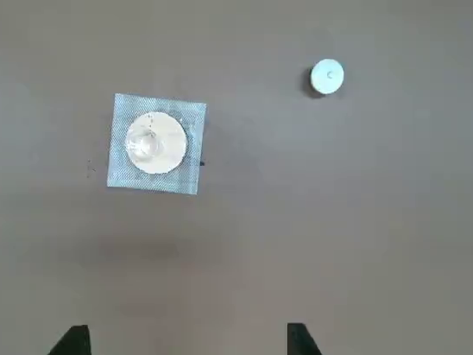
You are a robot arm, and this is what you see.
**Is the white cap more than 0.02 meters in width? Answer yes or no.**
Yes.

**What distance is the white cap from the camera at?**
About 0.522 meters.

**What's the spatial distance between the white cap near (328, 75) and the small stand near (154, 142)?**
About 0.295 meters.

